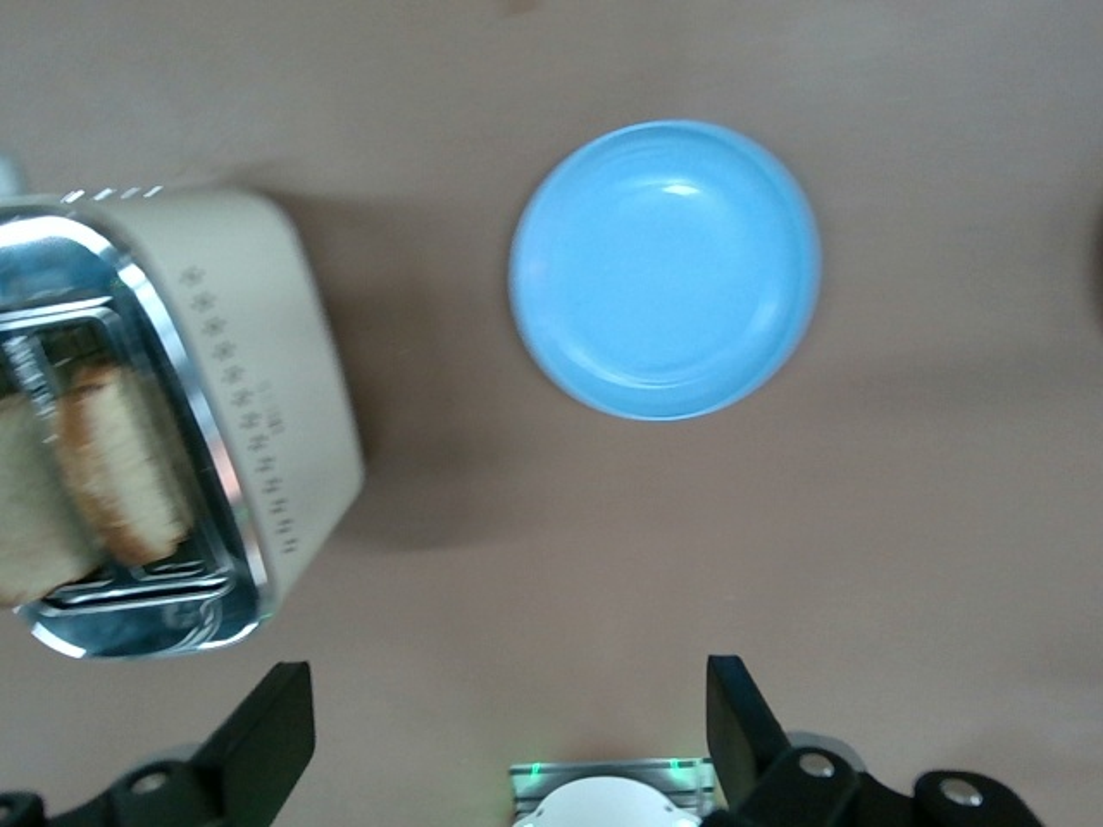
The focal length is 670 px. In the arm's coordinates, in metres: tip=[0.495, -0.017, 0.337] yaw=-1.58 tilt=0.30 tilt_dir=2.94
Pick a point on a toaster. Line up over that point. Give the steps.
Toaster: pixel (166, 300)
Where the gripper would land: (568, 334)
Offset right in the image ≈ -0.182 m
Offset up in the image ≈ 0.059 m
Image right, in the arm's axes = (cos(yaw), sin(yaw)) = (cos(-1.58), sin(-1.58)) = (-0.009, -1.000)
Image up, in the arm's axes = (-sin(yaw), cos(yaw)) = (1.000, -0.009)
Move = offset right × image right + offset up × image up = -0.182 × (-0.009, -1.000) + 0.059 × (1.000, -0.009) = (0.061, 0.181) m
Target = tip + move = (0.495, -0.017) + (0.061, 0.181) = (0.556, 0.164) m
Length of the move = √(0.061² + 0.181²) = 0.191 m
Lined up before moving (within 0.02 m)? 0.191 ≥ 0.02, so no
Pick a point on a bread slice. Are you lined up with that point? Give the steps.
Bread slice: pixel (121, 483)
Where the gripper would land: (568, 334)
Offset right in the image ≈ -0.198 m
Offset up in the image ≈ -0.017 m
Image right, in the arm's axes = (cos(yaw), sin(yaw)) = (cos(-1.58), sin(-1.58)) = (-0.009, -1.000)
Image up, in the arm's axes = (-sin(yaw), cos(yaw)) = (1.000, -0.009)
Move = offset right × image right + offset up × image up = -0.198 × (-0.009, -1.000) + (-0.017) × (1.000, -0.009) = (-0.015, 0.198) m
Target = tip + move = (0.495, -0.017) + (-0.015, 0.198) = (0.480, 0.181) m
Length of the move = √((-0.015)² + 0.198²) = 0.199 m
Lined up (within 0.02 m)? 0.199 ≥ 0.02, so no
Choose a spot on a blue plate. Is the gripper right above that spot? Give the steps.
Blue plate: pixel (664, 266)
Where the gripper would land: (568, 334)
Offset right in the image ≈ 0.066 m
Offset up in the image ≈ 0.047 m
Image right, in the arm's axes = (cos(yaw), sin(yaw)) = (cos(-1.58), sin(-1.58)) = (-0.009, -1.000)
Image up, in the arm's axes = (-sin(yaw), cos(yaw)) = (1.000, -0.009)
Move = offset right × image right + offset up × image up = 0.066 × (-0.009, -1.000) + 0.047 × (1.000, -0.009) = (0.046, -0.066) m
Target = tip + move = (0.495, -0.017) + (0.046, -0.066) = (0.541, -0.083) m
Length of the move = √(0.046² + (-0.066)²) = 0.080 m
Lined up (within 0.02 m)? 0.080 ≥ 0.02, so no
